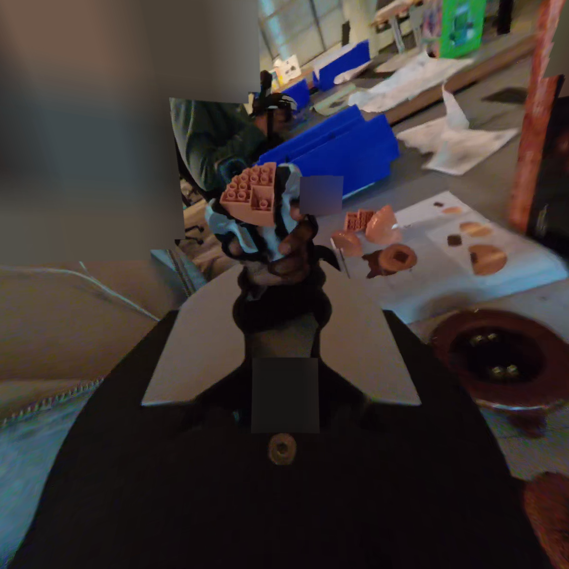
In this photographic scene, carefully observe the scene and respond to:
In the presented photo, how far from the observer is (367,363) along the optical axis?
0.072 metres

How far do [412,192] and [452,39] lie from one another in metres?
0.574

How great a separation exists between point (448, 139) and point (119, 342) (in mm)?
574

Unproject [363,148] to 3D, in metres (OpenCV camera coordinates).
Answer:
(0.132, -0.228, 0.399)

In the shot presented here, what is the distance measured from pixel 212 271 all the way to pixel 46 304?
19.9 centimetres

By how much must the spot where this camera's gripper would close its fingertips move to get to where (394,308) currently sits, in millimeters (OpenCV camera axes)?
(116, 35, 105)

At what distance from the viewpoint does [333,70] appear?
50.41 inches

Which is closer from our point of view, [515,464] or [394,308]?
[515,464]

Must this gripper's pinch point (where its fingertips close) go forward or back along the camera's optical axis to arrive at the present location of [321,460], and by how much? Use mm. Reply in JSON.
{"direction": "back", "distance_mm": 96}

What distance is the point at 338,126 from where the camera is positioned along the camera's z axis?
1.807 ft

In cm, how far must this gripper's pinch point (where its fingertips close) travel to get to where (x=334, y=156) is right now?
34.7

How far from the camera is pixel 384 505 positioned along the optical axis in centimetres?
4.2

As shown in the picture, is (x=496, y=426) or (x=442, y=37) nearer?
(x=496, y=426)

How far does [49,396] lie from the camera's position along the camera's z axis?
14.1cm

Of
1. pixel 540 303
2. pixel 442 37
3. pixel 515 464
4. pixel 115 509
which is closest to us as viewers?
pixel 115 509

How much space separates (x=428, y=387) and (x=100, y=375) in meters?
0.210

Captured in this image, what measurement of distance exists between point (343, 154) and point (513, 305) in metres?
0.328

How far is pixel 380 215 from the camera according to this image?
32.0 centimetres

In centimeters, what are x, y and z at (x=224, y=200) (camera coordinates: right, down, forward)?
(-4.7, -6.6, 18.6)

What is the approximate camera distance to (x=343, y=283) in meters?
0.107

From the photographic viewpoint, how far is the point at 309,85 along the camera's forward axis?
1.452 meters

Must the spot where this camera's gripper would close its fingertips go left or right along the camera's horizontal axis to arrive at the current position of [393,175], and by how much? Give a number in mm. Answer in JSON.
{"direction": "right", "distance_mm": 203}

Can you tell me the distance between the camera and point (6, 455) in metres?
0.124

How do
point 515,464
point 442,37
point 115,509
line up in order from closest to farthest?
point 115,509
point 515,464
point 442,37

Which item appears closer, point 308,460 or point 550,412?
point 308,460

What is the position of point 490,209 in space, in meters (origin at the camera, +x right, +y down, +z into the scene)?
(0.248, -0.090, 0.287)

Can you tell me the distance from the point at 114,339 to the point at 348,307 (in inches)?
7.68
